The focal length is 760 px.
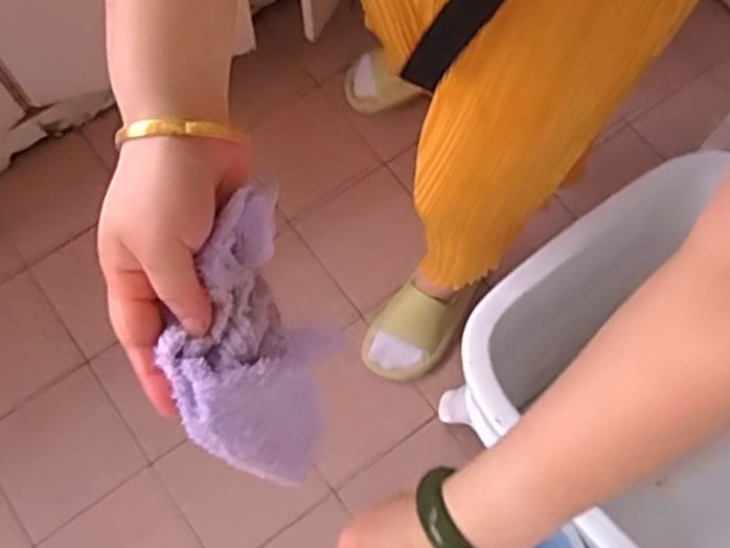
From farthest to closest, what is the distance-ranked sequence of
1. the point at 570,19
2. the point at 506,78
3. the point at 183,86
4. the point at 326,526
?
the point at 326,526, the point at 506,78, the point at 570,19, the point at 183,86

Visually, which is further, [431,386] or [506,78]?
[431,386]

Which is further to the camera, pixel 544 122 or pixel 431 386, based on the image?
pixel 431 386

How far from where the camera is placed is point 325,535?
1.104 metres

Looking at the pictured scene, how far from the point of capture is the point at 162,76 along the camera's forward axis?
353 millimetres

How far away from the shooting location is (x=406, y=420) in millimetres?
1163

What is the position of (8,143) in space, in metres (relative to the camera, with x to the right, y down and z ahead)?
(-0.590, -0.216, 1.255)

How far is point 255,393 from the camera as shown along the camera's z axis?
1.243 ft

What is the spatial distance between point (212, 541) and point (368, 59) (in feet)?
2.648

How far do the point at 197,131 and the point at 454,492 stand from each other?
236mm

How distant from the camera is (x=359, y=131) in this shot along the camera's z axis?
1.353 meters

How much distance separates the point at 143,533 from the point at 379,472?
0.355m

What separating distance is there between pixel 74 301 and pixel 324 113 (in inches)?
21.24

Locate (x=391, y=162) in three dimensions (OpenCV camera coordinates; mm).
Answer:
(47, -197, 1341)

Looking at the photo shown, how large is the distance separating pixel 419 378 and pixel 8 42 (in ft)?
2.578

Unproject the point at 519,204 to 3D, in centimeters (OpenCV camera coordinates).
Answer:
(16.0, -7.2, 78.7)

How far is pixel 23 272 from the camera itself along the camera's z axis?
1.259 m

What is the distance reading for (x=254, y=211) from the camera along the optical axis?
1.236ft

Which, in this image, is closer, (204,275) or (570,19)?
(204,275)

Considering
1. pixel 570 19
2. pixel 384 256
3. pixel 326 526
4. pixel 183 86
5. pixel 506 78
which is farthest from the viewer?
pixel 384 256

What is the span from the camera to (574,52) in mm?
552

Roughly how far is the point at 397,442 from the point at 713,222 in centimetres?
87.0

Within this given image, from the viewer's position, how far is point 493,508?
40.3 cm
